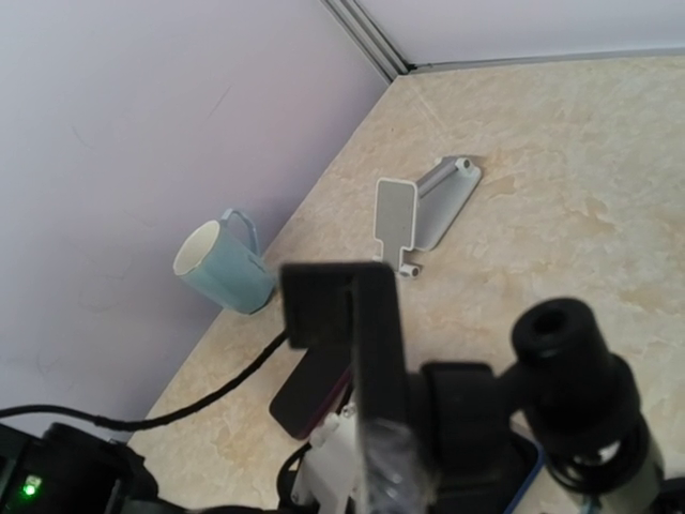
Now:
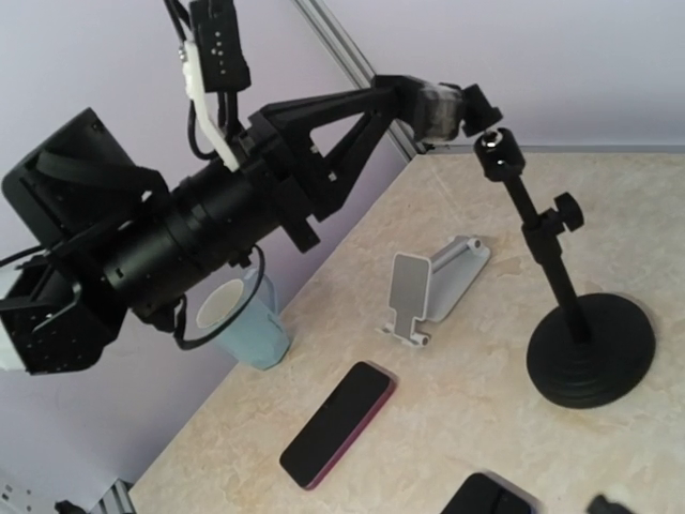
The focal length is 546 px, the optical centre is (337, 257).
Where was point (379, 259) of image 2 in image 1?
[363, 188]
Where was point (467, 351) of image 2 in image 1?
[461, 280]
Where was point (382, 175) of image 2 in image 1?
[363, 100]
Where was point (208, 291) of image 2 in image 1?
[184, 237]
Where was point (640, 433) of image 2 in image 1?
[656, 361]
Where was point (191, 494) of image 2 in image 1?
[182, 450]
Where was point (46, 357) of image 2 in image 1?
moved
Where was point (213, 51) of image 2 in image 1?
moved
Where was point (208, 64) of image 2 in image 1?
moved
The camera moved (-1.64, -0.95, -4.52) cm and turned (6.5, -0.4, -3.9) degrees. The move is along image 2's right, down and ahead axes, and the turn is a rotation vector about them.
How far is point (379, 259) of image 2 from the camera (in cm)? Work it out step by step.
Match in image 1: (363, 188)
Lens distortion: small
Without the rotation = (363, 188) rotated by (-6.5, 0.4, 3.9) degrees = (369, 252)
Parallax in x = 369 - 379 = -10 px
Pixels from centre = 369 - 337 = 32 px
Depth = (focal length × move right - pixels from centre × move ahead) / parallax = (546 × (-1.64) - 32 × (-4.52)) / (-10) = (-895.44 - (-144.64)) / (-10) = -750.8 / (-10) = 75.1 cm
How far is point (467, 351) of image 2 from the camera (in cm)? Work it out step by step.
Match in image 1: (461, 280)
Lens distortion: small
Without the rotation = (461, 280) rotated by (-6.5, 0.4, 3.9) degrees = (463, 351)
Parallax in x = 463 - 467 = -4 px, too small to triangulate
Depth ≈ 53.6 cm
